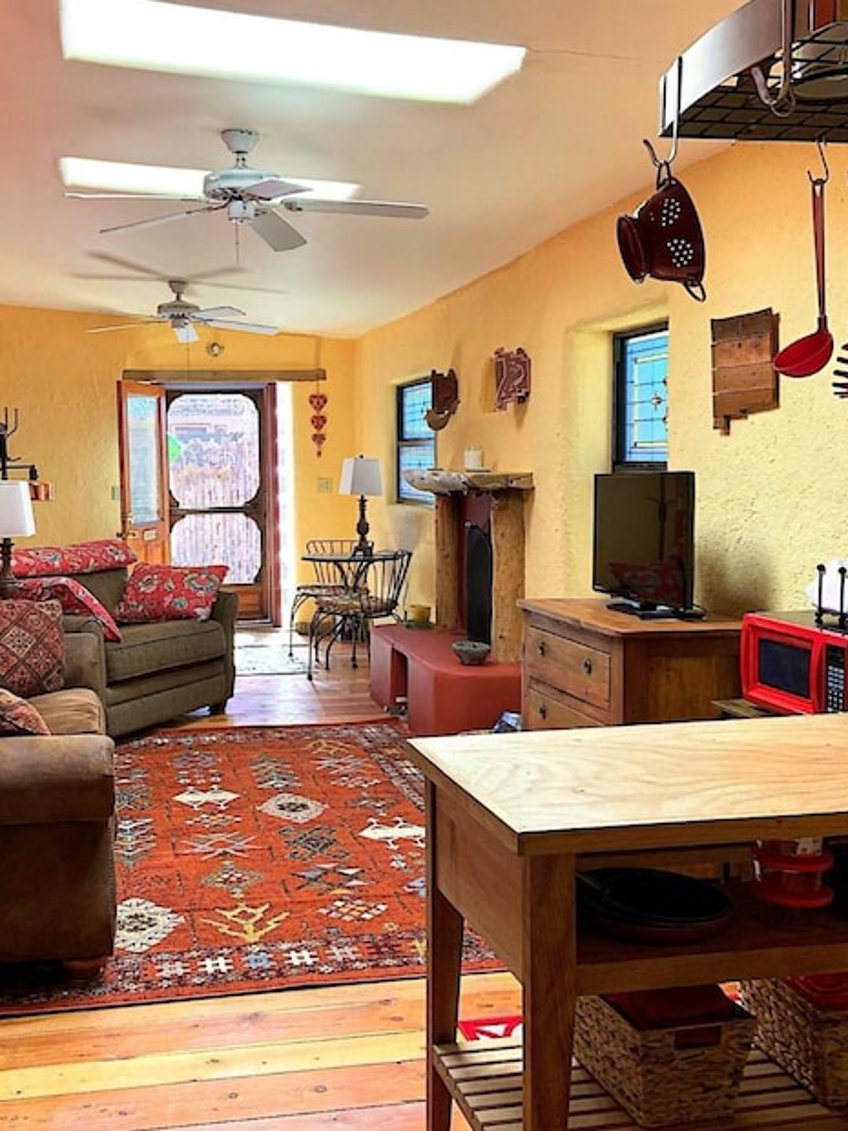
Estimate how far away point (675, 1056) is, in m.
1.69
